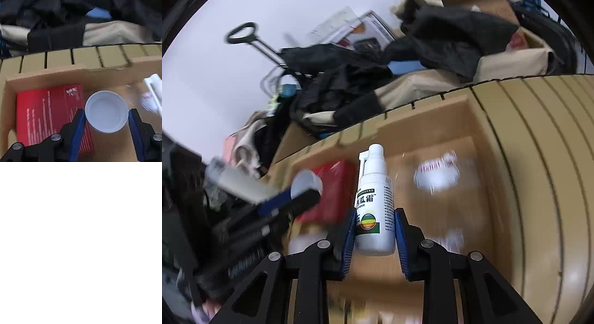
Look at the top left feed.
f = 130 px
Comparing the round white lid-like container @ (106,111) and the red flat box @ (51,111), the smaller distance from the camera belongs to the round white lid-like container.
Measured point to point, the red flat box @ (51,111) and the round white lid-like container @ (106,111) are 9.3 centimetres apart.
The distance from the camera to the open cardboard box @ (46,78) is 18.5 centimetres.
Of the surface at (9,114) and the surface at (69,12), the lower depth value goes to the surface at (9,114).
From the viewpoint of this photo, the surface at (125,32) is 32.5 centimetres away.
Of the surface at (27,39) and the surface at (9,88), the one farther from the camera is the surface at (27,39).
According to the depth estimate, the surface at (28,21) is 35.6 centimetres from the camera.
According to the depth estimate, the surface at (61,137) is 8.2 centimetres from the camera.
